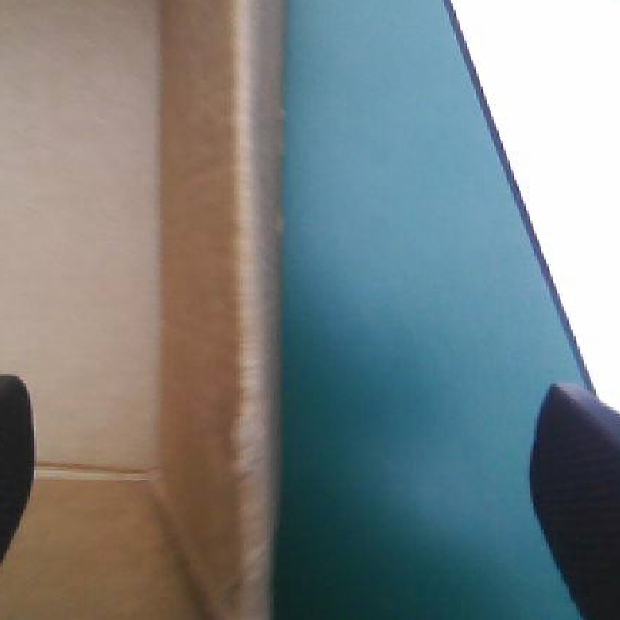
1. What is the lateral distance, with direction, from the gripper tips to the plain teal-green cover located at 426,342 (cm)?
4.8 cm to the right.
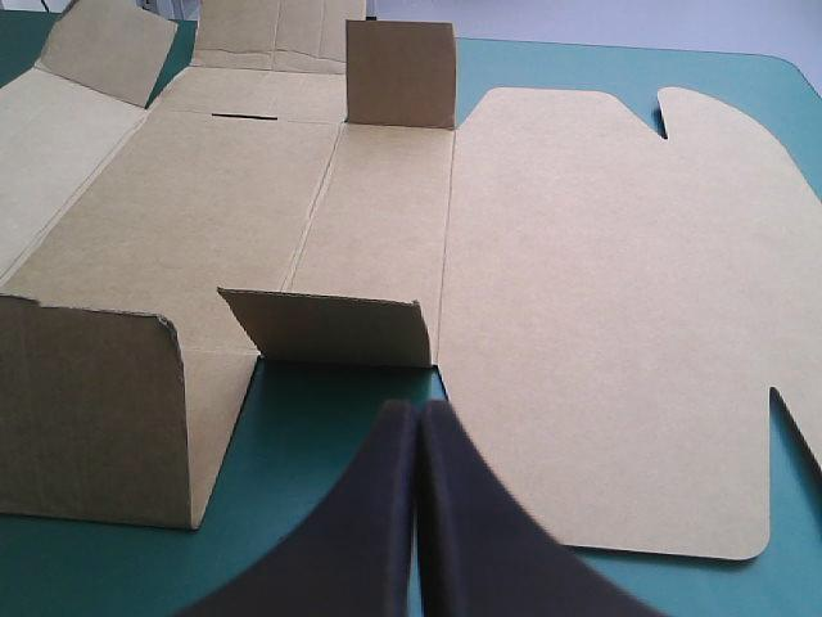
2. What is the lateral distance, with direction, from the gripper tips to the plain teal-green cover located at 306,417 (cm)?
5.5 cm to the left.
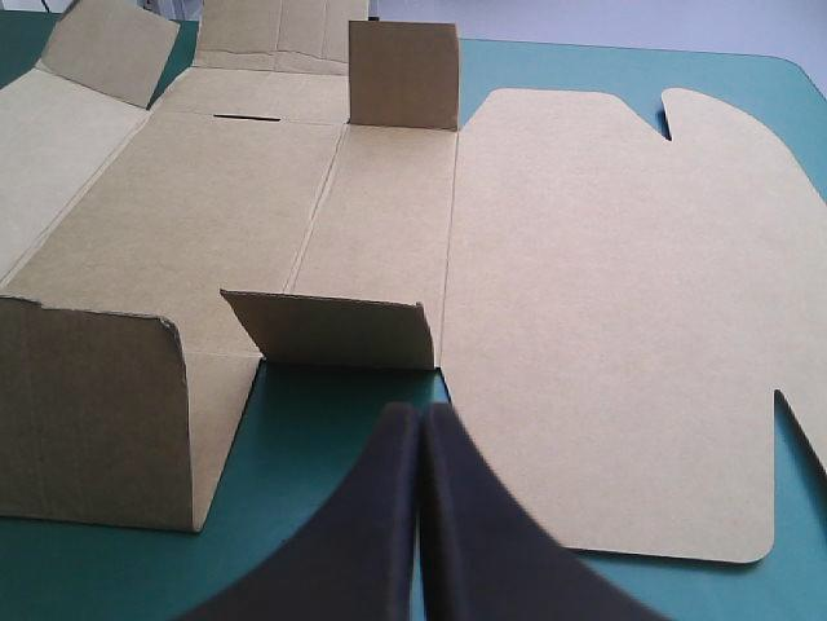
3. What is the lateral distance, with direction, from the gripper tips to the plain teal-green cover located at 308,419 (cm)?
5.5 cm to the left.
